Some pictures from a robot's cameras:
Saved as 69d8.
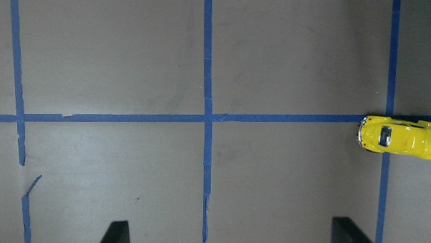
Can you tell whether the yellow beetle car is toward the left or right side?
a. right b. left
a.
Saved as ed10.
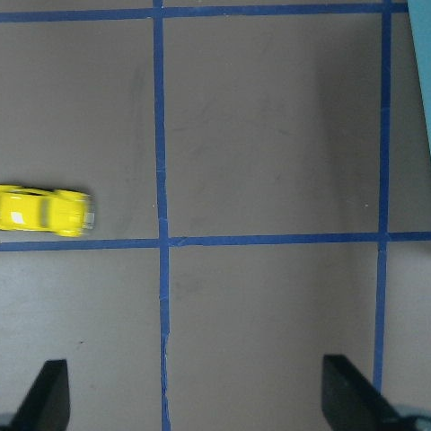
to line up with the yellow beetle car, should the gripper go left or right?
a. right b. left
b.
